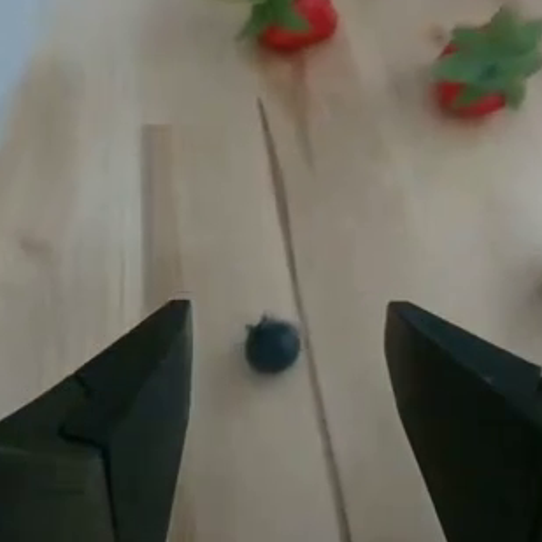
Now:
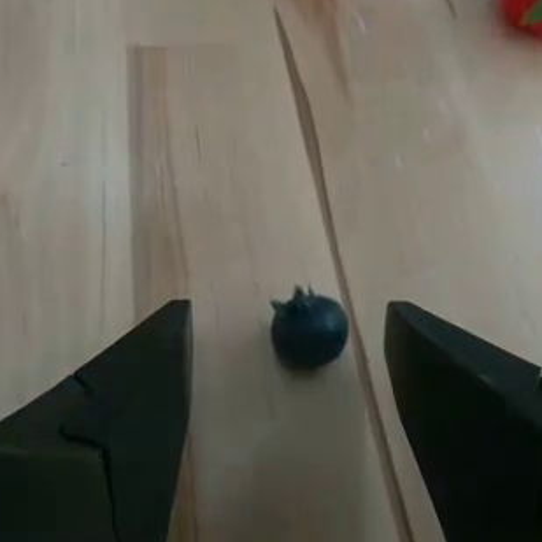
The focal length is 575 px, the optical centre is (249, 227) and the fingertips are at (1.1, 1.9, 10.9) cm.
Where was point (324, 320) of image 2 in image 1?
[282, 341]
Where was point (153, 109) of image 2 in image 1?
[160, 177]
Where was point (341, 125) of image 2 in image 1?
[306, 192]
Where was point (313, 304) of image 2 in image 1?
[273, 327]
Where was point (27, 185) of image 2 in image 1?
[63, 237]
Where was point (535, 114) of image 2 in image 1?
[461, 181]
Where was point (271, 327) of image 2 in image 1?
[244, 345]
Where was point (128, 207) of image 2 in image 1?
[141, 255]
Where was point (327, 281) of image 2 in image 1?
[288, 312]
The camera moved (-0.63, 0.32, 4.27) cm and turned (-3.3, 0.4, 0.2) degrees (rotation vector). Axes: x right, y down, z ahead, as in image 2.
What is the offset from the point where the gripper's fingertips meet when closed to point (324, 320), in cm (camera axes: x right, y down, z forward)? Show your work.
In image 1: (282, 341)
Lens distortion: small
With the camera's turn undone = (282, 341) rotated by (3.3, -0.4, -0.2) degrees = (278, 307)
Parallax in x = 278 - 324 = -46 px
Pixels from centre = 278 - 249 = 29 px
Depth = (focal length * move right - pixels from centre * move ahead) / parallax = (575 * (-0.63) - 29 * 4.27) / (-46) = (-362.25 - 123.83) / (-46) = -486.08 / (-46) = 10.6 cm
Right of the camera = (x - centre x) * depth / focal length = (324 - 249) * 10.6 / 575 = 1.4 cm
Down from the camera = (y - centre y) * depth / focal length = (320 - 227) * 10.6 / 575 = 1.7 cm
Offset = (right, down, depth) - fingertips = (1.4, 1.7, 10.6) - (1.1, 1.9, 10.9) = (0.3, -0.2, -0.3) cm
Would closing now pinch that exact spot? yes
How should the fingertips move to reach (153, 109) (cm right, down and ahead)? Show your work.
In image 1: (160, 177)
Lens distortion: small
With the camera's turn undone = (160, 177) rotated by (3.3, -0.4, -0.2) degrees = (155, 144)
Parallax in y = 144 - 109 = 35 px
Pixels from centre = 144 - 227 = -83 px
Depth = (focal length * move down - pixels from centre * move ahead) / parallax = (575 * 0.32 - (-83) * 4.27) / 35 = (184 - (-354.41)) / 35 = 538.41 / 35 = 15.4 cm
Right of the camera = (x - centre x) * depth / focal length = (153 - 249) * 15.4 / 575 = -2.6 cm
Down from the camera = (y - centre y) * depth / focal length = (109 - 227) * 15.4 / 575 = -3.2 cm
Offset = (right, down, depth) - fingertips = (-2.6, -3.2, 15.4) - (1.1, 1.9, 10.9) = (-3.7, -5.1, 4.5) cm
Would closing now pinch that exact spot? no
